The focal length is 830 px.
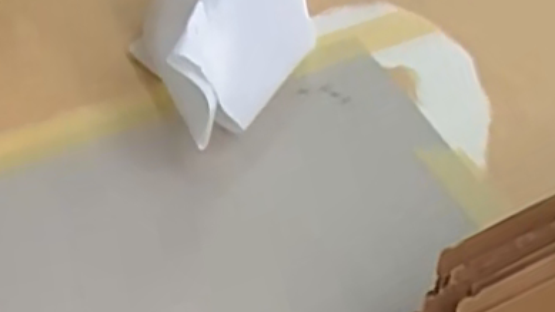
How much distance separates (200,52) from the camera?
0.980ft

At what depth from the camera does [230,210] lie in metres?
0.305

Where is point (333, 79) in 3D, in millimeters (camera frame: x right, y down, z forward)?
(23, -32, 349)

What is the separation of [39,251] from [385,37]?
17.5 cm

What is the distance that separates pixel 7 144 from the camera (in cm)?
31.3

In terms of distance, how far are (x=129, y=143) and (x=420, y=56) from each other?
0.429ft

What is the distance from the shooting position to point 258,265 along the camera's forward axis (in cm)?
30.0

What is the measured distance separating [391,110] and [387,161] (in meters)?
0.023

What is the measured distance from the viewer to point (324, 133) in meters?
0.334

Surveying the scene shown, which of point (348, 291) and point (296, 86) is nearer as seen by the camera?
point (348, 291)

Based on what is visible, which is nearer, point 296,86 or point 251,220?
point 251,220

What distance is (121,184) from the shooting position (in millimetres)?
298

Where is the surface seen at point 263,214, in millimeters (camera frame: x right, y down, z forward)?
(-5, 22, 309)

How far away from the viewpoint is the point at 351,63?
0.354 m

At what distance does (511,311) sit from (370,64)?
0.466 feet

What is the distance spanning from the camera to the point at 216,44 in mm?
308

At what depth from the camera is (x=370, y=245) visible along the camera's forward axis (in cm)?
31.9

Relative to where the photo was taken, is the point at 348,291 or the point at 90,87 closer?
the point at 348,291

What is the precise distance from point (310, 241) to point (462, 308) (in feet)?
0.268

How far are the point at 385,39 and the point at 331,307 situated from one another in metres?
0.126

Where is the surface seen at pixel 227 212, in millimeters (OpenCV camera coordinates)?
(-18, 21, 304)
